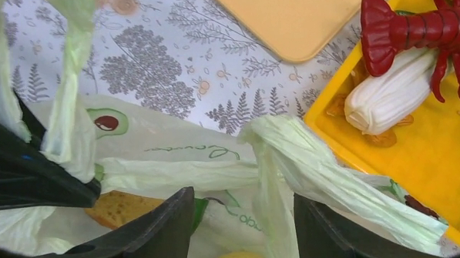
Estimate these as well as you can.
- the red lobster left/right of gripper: right
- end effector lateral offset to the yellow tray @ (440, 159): 24.1 cm right
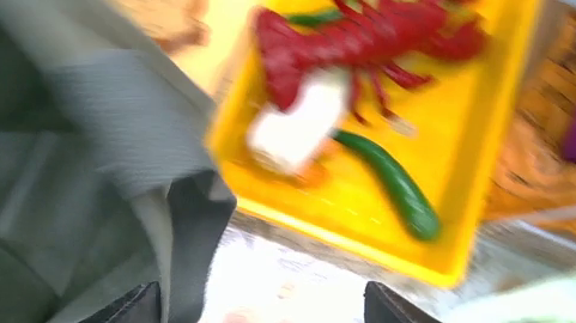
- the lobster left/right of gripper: right
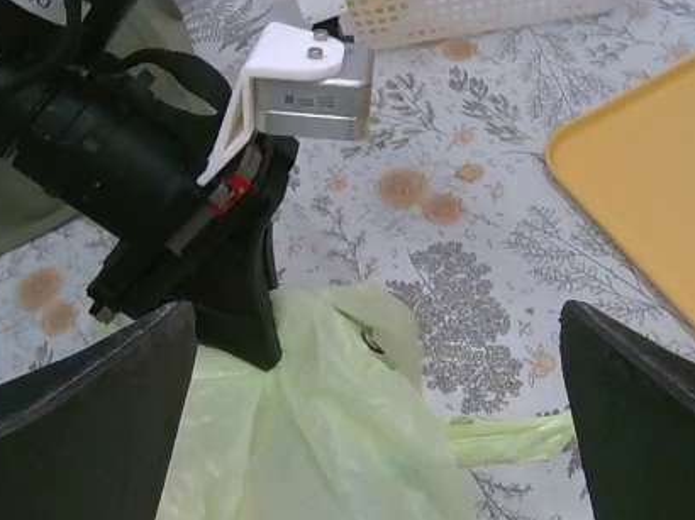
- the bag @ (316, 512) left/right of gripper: left
